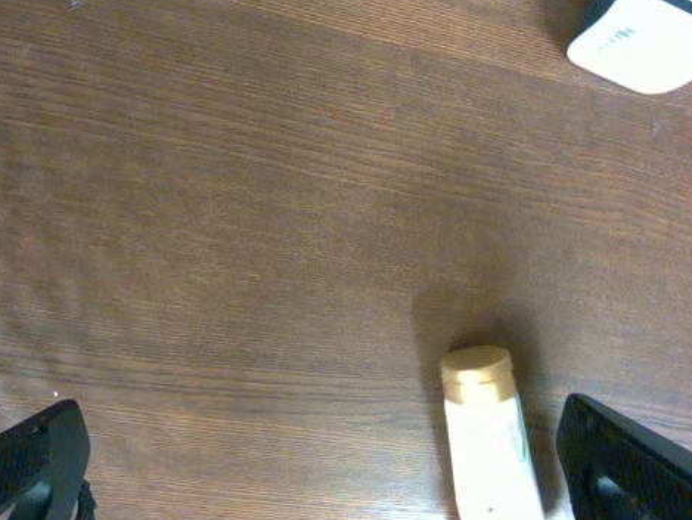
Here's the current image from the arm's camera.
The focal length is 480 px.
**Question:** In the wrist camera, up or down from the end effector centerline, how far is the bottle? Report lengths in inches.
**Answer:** 8.8 inches down.

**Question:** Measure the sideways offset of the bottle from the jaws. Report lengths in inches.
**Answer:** 4.9 inches right.

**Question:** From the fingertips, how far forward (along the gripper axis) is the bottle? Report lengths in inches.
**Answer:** 6.9 inches.

